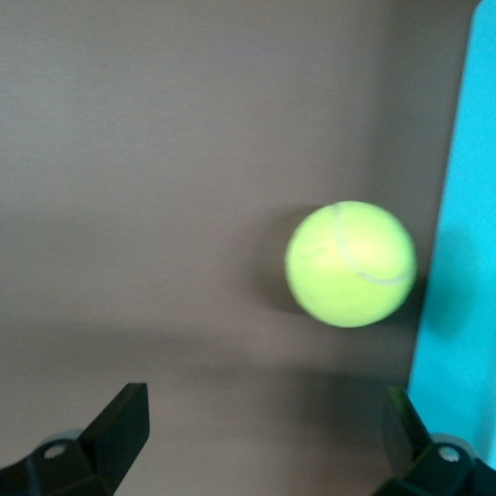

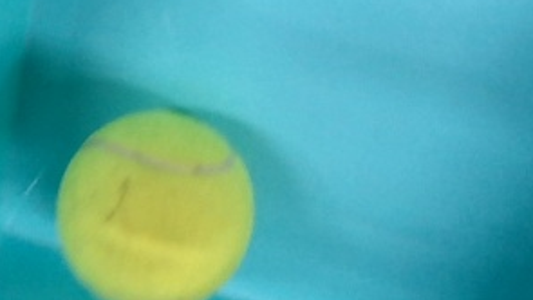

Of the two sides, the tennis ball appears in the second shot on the left.
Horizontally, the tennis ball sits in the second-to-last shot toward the right.
